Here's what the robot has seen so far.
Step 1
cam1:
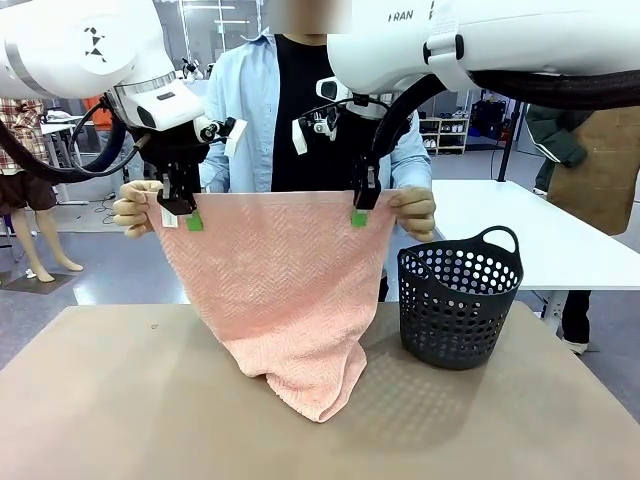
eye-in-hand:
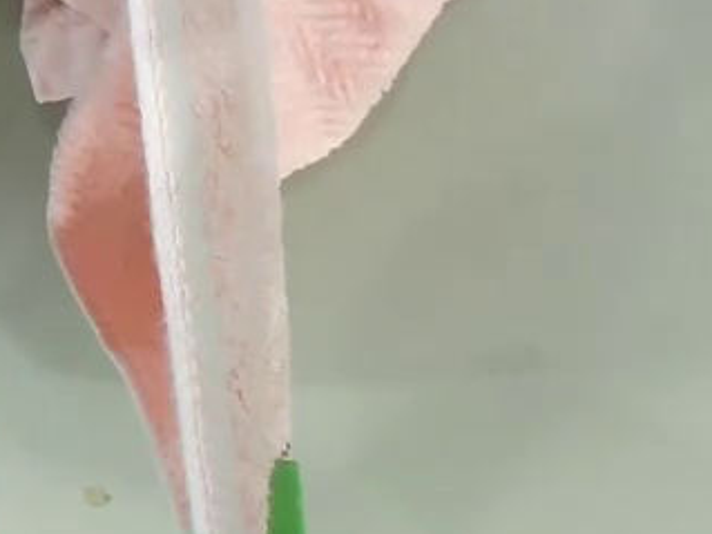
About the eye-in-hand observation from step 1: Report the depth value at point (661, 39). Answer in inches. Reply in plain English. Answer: The range from the camera to point (661, 39) is 17.0 in.
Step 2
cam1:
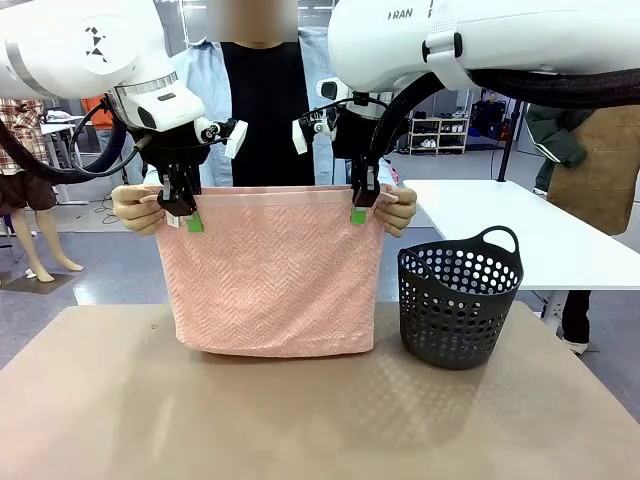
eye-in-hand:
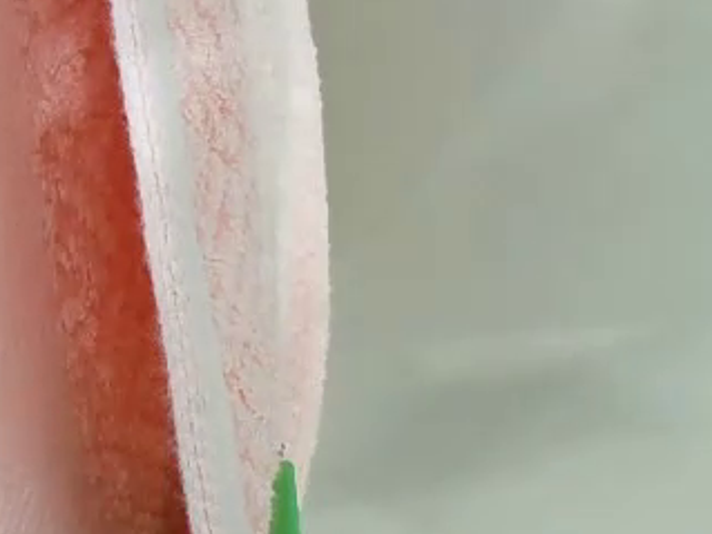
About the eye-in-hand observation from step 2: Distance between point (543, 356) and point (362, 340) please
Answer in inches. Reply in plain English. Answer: Between point (543, 356) and point (362, 340), the distance is 4.3 in.
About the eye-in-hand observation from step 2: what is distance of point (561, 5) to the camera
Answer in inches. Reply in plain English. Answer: Looking through the camera, point (561, 5) is about 17.0 in away.
